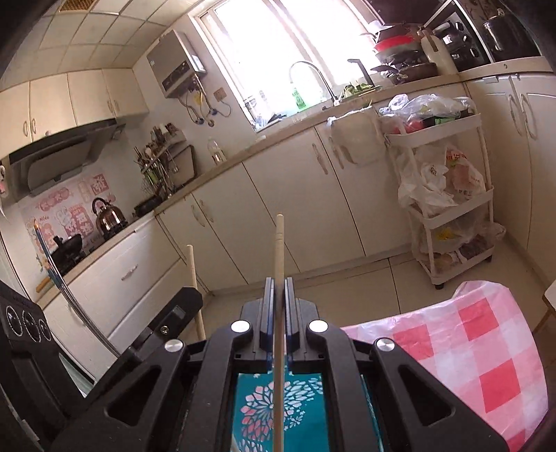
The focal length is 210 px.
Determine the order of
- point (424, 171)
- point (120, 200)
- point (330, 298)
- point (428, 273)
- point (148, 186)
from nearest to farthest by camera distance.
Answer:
point (424, 171) → point (428, 273) → point (330, 298) → point (120, 200) → point (148, 186)

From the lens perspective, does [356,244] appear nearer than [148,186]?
Yes

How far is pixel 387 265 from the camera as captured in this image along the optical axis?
98.8cm

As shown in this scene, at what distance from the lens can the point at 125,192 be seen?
1.541 meters

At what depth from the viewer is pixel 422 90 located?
56.7 centimetres

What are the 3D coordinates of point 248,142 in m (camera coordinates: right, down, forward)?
(-0.224, -0.647, 1.425)

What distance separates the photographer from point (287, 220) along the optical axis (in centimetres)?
104.5

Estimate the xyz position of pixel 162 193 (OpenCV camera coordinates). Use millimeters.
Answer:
(-927, -310, 1499)

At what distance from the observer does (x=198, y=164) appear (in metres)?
1.560

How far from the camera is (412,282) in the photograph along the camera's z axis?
0.806 meters

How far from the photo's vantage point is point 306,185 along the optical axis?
932mm

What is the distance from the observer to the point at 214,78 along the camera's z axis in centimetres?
123.3

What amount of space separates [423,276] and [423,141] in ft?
1.983

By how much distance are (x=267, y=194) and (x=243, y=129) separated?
70.3 centimetres

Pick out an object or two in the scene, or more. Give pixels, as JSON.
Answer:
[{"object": "red-and-white checked plastic cloth", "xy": [487, 351]}]

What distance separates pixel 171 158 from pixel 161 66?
79.9 cm

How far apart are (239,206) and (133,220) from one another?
104.4 cm

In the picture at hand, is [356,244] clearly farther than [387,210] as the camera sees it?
Yes
